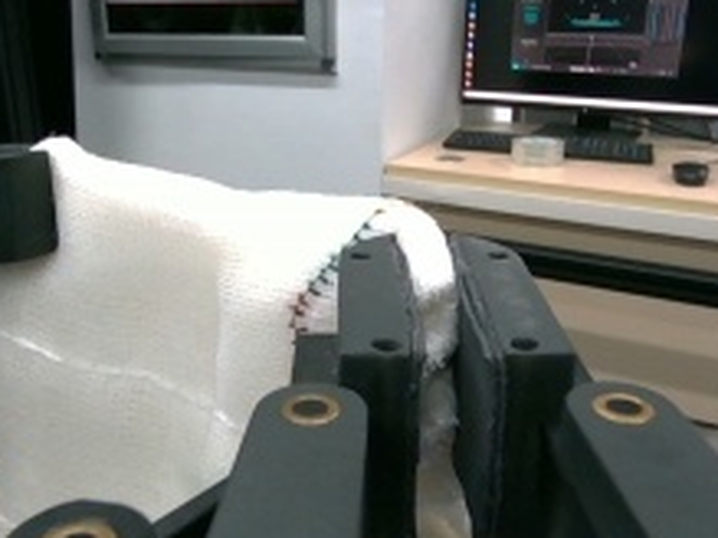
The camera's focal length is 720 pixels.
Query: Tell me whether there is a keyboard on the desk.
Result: Yes, there is.
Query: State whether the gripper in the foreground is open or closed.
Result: Closed on white fabric.
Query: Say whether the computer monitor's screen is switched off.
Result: No, it's on.
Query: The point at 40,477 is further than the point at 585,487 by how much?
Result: 10.3 cm
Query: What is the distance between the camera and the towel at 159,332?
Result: 15.3 cm
